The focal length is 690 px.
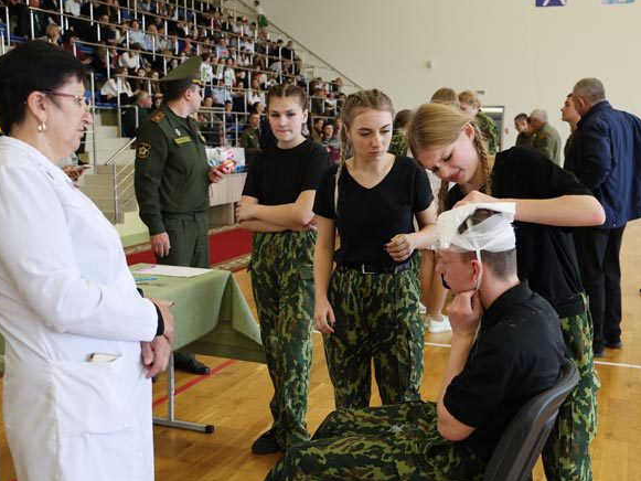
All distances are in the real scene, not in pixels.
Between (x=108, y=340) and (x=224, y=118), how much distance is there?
1071cm

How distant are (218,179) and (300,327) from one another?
135 cm

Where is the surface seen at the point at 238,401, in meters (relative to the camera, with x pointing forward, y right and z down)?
(3.52, -0.42, 0.82)

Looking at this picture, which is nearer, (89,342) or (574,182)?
(89,342)

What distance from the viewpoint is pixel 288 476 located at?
5.52ft

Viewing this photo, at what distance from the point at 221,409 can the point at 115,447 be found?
1.99m

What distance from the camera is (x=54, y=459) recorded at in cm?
140

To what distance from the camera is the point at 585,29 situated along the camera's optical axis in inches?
644

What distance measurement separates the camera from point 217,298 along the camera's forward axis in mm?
2869

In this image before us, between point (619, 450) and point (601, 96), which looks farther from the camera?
point (601, 96)

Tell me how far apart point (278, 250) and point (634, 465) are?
1.74m

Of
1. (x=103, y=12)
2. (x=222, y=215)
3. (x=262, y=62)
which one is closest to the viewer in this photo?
(x=222, y=215)

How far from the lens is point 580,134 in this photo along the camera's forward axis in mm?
4164

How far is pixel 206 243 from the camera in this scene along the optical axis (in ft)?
12.7

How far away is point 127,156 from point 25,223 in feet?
29.2

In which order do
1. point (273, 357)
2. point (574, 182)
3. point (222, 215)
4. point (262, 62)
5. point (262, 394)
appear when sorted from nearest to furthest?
point (574, 182) < point (273, 357) < point (262, 394) < point (222, 215) < point (262, 62)

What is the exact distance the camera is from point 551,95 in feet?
55.2

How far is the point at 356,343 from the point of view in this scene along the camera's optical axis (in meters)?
2.36

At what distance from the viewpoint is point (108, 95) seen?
1019cm

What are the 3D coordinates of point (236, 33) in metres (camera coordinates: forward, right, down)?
(16.03, -1.94, -4.77)

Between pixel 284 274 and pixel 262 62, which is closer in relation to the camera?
pixel 284 274

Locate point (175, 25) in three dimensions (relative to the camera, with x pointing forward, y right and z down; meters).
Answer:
(13.96, -2.91, -4.31)

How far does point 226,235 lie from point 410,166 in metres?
6.51
